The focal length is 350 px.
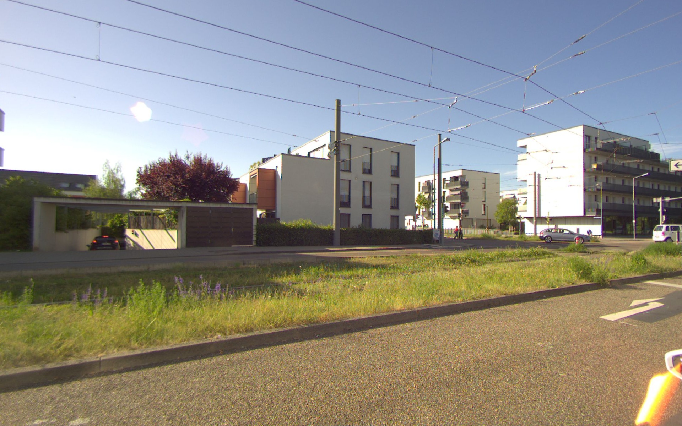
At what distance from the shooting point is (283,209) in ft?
88.3

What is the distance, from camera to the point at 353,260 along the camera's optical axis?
1334 cm

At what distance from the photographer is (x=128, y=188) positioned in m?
51.7

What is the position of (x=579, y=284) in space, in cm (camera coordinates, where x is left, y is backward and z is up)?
(-528, -784, -148)

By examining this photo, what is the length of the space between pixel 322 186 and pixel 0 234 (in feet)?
63.1

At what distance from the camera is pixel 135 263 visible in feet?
35.8

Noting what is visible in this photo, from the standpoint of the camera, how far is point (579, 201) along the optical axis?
52.9m

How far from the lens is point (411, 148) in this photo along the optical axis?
112 ft

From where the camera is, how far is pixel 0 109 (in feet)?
92.6

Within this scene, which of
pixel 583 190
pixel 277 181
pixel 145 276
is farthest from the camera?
pixel 583 190

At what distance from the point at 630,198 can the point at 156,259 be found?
73.4 meters

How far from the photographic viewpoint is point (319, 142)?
3056 centimetres

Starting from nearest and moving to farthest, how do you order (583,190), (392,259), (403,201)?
(392,259) → (403,201) → (583,190)

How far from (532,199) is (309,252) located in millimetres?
54011

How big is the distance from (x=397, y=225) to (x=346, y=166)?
21.6 ft

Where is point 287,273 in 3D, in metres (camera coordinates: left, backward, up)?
(1.54, -9.65, -1.55)

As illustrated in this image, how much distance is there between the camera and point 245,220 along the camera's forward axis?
21.7 m

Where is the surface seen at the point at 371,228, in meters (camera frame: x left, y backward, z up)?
(-2.12, -26.62, -0.98)

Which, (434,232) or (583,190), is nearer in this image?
(434,232)

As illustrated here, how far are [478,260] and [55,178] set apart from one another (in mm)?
70662

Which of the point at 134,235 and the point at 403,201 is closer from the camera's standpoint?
the point at 134,235

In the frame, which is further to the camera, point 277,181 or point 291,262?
point 277,181

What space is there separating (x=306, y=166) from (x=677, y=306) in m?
24.2
